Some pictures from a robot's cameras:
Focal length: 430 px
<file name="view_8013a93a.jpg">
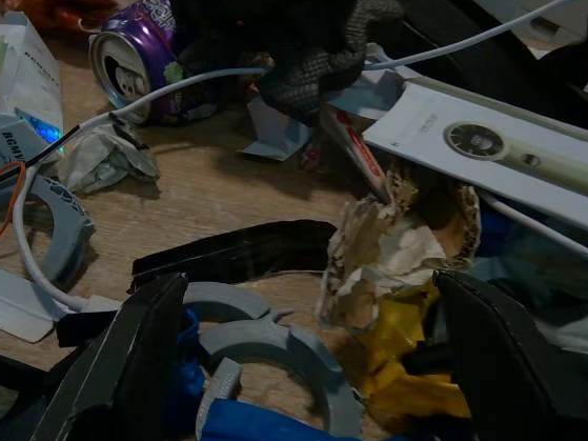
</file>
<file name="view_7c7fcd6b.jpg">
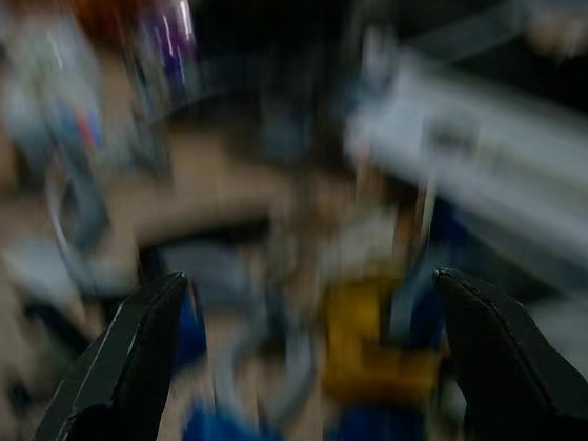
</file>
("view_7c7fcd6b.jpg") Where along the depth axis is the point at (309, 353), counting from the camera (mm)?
166
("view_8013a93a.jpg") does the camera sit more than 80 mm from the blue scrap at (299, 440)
Yes
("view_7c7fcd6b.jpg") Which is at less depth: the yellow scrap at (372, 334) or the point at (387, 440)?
point at (387, 440)
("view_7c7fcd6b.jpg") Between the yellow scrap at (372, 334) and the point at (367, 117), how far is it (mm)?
116
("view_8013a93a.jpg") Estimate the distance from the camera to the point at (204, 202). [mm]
256
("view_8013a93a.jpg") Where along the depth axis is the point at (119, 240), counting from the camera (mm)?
228
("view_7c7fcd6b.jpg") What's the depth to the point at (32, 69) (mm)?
295
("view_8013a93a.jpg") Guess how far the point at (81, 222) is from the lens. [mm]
209
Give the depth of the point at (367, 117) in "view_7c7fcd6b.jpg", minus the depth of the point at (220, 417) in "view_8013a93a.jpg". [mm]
78
